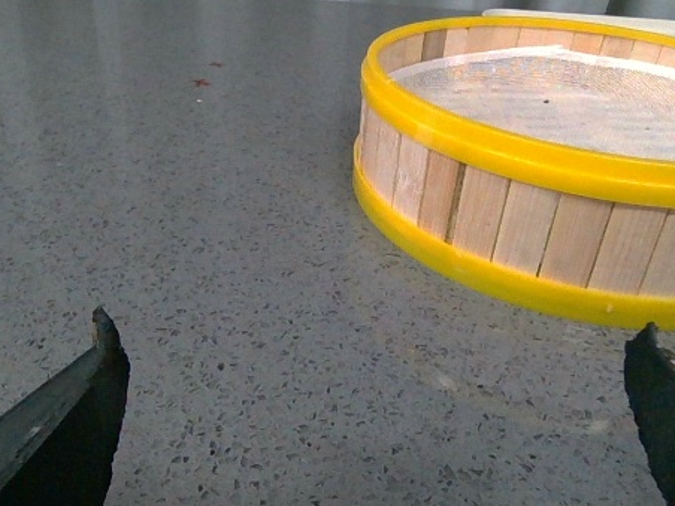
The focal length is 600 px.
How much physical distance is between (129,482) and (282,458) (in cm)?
4.3

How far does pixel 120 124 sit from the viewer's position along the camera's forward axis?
36.3cm

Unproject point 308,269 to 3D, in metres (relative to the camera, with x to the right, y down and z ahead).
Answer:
(-0.012, 0.007, 0.248)

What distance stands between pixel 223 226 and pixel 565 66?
251 millimetres

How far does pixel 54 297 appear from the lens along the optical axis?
0.223m

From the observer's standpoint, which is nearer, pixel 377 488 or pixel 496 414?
pixel 377 488

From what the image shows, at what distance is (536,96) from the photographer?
14.34 inches

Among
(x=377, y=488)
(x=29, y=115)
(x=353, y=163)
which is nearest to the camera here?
(x=377, y=488)

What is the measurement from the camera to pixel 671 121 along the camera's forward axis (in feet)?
1.126

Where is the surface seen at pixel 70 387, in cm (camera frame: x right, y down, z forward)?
(-3.7, 1.9, 8.2)

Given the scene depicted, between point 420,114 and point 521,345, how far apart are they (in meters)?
0.095

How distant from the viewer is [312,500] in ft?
0.531

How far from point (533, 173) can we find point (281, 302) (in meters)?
0.103

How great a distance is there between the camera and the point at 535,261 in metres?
0.226

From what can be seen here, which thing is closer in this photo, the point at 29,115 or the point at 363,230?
the point at 363,230

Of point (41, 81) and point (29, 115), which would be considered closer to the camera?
point (29, 115)

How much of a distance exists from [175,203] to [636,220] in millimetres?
199

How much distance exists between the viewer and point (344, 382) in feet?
0.647

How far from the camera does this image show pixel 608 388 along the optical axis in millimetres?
204

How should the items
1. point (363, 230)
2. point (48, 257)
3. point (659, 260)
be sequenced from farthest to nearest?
point (363, 230) > point (48, 257) > point (659, 260)

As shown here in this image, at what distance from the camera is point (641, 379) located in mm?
98

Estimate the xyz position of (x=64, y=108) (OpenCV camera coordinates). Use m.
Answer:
(-0.179, -0.095, 0.381)

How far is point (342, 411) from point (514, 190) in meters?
0.099
